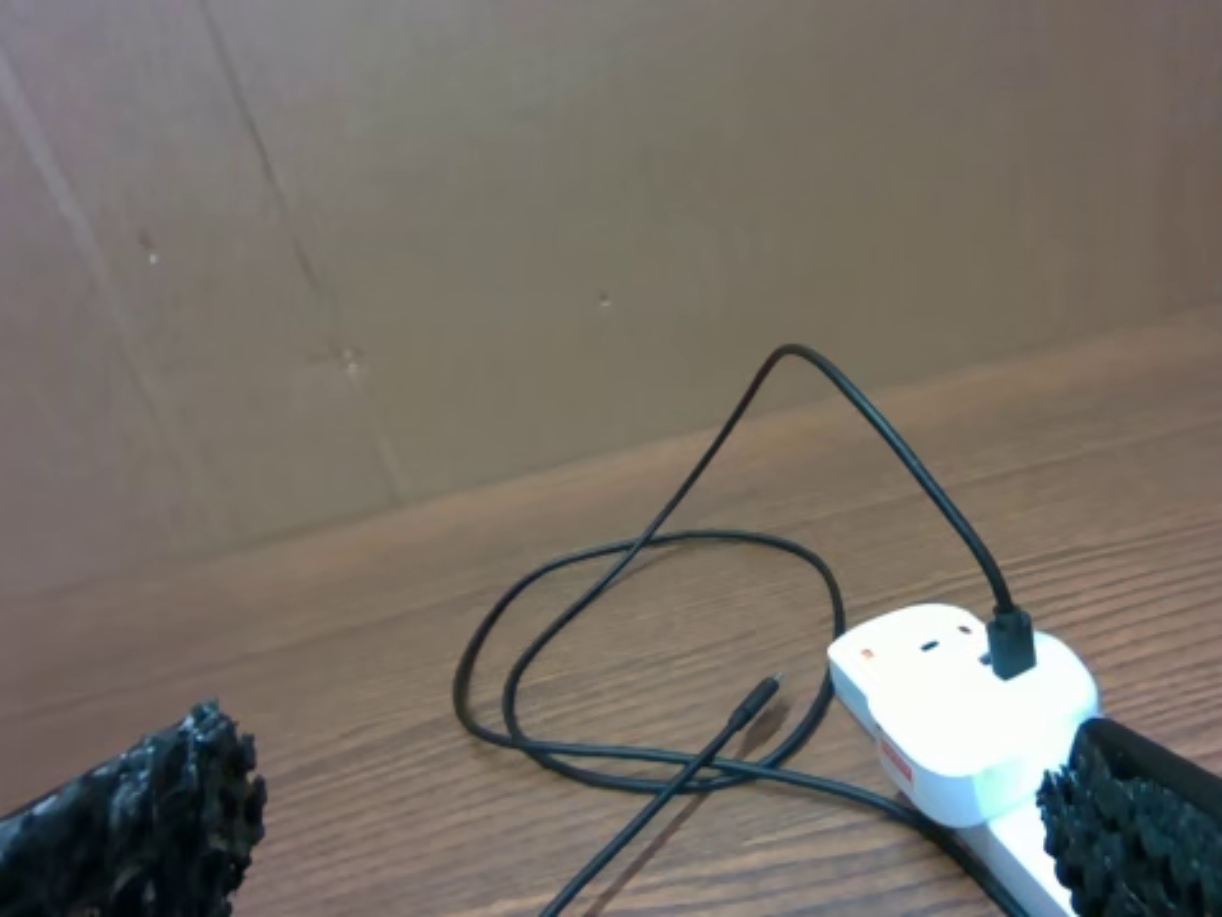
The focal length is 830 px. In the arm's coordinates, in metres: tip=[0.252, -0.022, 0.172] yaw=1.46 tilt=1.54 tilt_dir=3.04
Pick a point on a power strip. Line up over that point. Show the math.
Power strip: pixel (955, 701)
Going straight down, the gripper lands: below the image
Error right in the image ≈ 0.064 m
Error up in the image ≈ 0.133 m
Image right, in the arm's axes = (cos(yaw), sin(yaw)) = (cos(1.46), sin(1.46)) = (0.111, 0.994)
Image up, in the arm's axes = (-sin(yaw), cos(yaw)) = (-0.994, 0.111)
Move = error right · image right + error up · image up = 0.064 · (0.111, 0.994) + 0.133 · (-0.994, 0.111) = (-0.125, 0.078) m
Goal = tip + move = (0.252, -0.022) + (-0.125, 0.078) = (0.127, 0.056) m
Distance to move = √((-0.125)² + 0.078²) = 0.147 m
Lined up already (within 0.02 m)? 0.147 ≥ 0.02, so no
